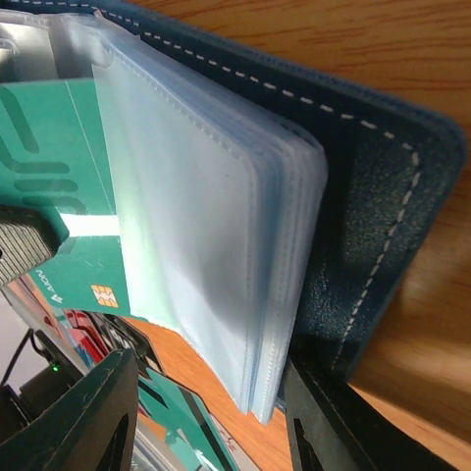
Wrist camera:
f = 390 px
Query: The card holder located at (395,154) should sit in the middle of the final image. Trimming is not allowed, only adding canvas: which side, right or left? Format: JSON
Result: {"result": "right"}
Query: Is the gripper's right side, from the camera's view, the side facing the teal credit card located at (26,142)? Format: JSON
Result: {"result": "no"}
